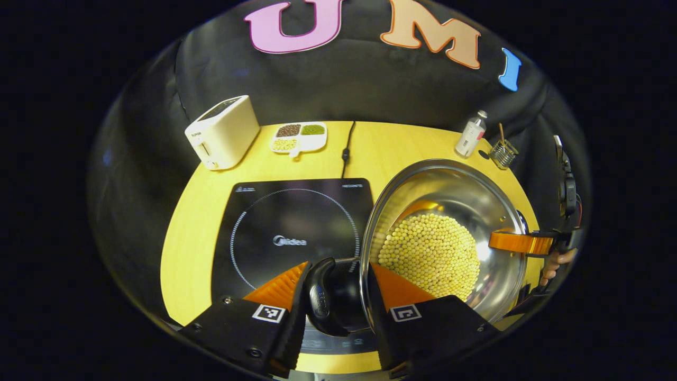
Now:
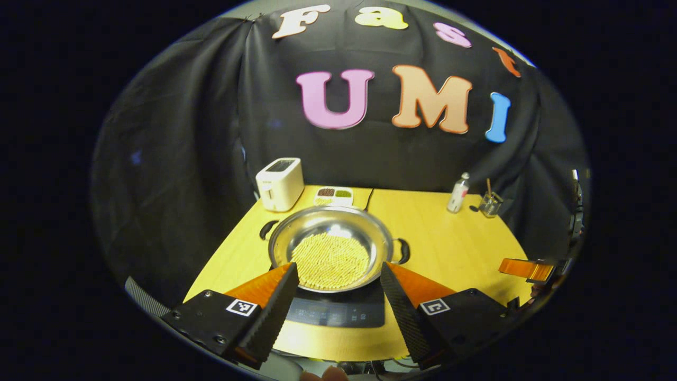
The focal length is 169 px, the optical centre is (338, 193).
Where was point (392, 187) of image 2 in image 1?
[383, 120]
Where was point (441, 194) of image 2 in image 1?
[448, 132]
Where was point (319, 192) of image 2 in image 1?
[279, 132]
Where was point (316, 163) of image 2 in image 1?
[271, 97]
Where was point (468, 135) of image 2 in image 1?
[480, 72]
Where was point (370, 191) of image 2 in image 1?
[351, 124]
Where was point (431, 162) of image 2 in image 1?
[434, 93]
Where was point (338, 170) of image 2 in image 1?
[303, 102]
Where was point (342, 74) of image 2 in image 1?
out of view
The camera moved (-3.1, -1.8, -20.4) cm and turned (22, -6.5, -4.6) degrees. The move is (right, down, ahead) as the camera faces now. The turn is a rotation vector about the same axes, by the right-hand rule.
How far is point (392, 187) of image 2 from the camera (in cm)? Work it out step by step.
Match in image 1: (383, 120)
Lens distortion: too large to triangulate
Estimated depth ≈ 77.1 cm
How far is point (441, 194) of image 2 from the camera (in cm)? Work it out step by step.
Match in image 1: (448, 132)
Lens distortion: too large to triangulate
Estimated depth ≈ 73.1 cm
